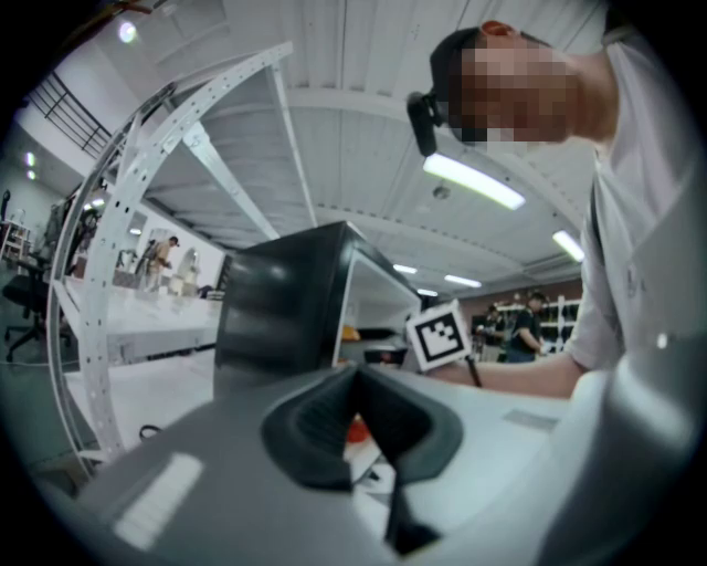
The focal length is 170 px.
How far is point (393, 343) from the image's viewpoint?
0.226 m

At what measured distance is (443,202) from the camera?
7.028 ft

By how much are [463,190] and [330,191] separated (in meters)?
1.908

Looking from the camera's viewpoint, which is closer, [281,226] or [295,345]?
[295,345]

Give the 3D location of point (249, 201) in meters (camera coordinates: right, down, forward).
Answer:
(-0.349, -0.265, 0.458)

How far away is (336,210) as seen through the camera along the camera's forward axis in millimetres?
2821

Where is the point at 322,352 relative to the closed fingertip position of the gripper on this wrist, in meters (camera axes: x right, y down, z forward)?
(-0.039, 0.011, 0.035)

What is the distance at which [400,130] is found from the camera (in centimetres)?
126.5

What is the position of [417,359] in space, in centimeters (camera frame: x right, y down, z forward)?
(7.6, 9.7, 18.9)

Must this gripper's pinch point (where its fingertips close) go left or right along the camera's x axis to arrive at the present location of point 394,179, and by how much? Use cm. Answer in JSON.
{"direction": "right", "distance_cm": 50.5}

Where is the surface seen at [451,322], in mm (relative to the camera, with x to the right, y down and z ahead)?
(116, 48, 183)

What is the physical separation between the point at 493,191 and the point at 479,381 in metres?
1.926

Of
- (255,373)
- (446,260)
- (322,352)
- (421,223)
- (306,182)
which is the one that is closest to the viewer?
(322,352)

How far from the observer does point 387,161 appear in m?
1.687

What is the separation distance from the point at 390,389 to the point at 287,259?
0.603ft

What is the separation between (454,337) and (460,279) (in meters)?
4.872

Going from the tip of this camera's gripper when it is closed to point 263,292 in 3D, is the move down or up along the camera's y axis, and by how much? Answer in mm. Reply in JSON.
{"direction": "up", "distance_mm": 39}

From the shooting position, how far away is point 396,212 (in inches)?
104.20

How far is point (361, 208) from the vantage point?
269.3 centimetres

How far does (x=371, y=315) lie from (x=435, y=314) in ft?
1.184

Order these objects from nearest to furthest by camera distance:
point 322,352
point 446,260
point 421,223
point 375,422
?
point 375,422, point 322,352, point 421,223, point 446,260

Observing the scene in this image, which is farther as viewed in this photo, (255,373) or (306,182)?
(306,182)

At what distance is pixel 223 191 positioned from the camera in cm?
35.2

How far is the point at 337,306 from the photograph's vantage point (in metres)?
0.159

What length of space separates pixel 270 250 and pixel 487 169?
2342 millimetres

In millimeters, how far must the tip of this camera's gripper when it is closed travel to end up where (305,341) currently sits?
73

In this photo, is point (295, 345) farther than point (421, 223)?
No
